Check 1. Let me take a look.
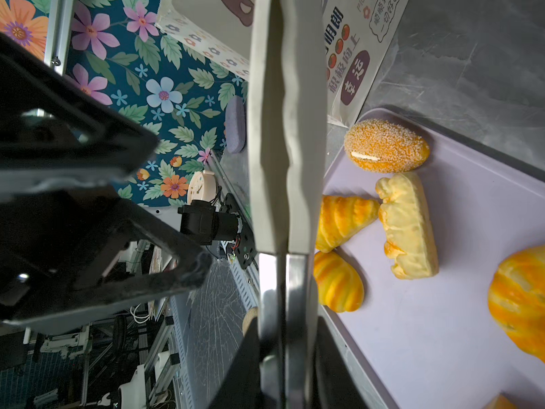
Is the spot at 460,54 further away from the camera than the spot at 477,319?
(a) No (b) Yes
b

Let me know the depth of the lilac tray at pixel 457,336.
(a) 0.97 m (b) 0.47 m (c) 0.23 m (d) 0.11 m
c

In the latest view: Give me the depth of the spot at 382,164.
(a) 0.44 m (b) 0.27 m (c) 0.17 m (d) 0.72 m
b

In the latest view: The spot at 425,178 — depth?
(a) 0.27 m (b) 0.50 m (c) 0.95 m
a

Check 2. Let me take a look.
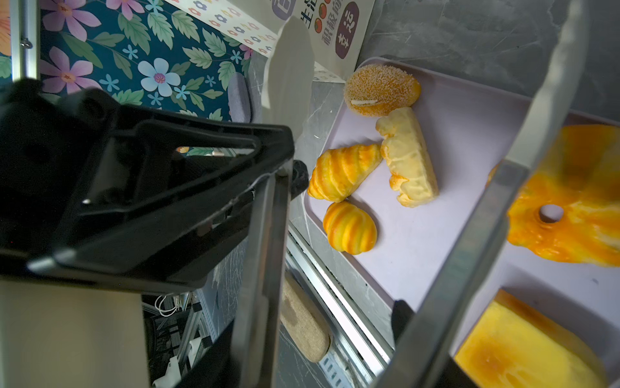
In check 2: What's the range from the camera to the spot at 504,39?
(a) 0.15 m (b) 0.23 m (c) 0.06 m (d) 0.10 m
b

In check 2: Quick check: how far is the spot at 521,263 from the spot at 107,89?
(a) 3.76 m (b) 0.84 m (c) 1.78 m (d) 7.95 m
b

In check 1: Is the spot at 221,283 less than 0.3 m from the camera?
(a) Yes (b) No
b

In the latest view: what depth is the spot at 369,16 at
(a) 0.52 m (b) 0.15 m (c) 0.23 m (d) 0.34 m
d

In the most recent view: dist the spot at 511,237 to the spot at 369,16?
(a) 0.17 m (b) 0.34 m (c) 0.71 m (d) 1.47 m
b

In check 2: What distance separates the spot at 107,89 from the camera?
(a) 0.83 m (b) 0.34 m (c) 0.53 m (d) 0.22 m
c

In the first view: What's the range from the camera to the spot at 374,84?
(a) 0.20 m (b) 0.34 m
b

